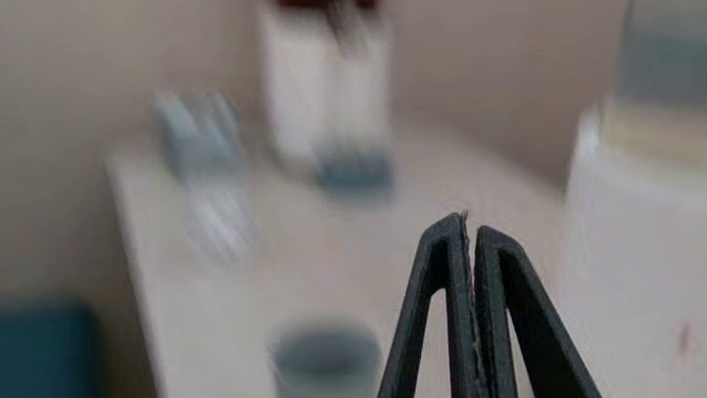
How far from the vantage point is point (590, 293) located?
1.582ft

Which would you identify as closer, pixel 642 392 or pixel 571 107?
pixel 642 392

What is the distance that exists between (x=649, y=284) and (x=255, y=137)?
998 mm

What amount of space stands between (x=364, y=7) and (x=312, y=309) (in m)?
0.62

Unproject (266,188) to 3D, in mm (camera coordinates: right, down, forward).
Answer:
(-145, -16, 1120)

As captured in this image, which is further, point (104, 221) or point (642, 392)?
point (104, 221)

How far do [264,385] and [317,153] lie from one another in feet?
2.08

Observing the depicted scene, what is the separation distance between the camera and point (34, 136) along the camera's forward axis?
3.910 ft

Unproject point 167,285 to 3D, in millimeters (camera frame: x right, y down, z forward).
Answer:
(-224, 106, 792)

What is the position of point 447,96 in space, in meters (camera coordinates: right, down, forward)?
(0.215, -0.229, 1.457)

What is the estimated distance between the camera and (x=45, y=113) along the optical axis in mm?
1186

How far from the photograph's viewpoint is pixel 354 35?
115.5cm

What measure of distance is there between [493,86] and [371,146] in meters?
0.43

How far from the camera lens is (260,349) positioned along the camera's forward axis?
65.8cm

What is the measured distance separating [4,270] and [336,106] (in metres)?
0.70

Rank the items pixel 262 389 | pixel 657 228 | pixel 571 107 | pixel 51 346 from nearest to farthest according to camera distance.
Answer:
pixel 657 228
pixel 262 389
pixel 51 346
pixel 571 107

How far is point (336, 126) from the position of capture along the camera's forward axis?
117.7 centimetres

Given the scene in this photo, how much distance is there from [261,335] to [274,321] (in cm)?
3.4

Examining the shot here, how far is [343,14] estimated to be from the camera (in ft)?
3.75

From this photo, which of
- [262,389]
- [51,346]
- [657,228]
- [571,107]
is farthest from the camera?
[571,107]

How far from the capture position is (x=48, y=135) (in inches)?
47.21

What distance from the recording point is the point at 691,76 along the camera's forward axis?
401 mm
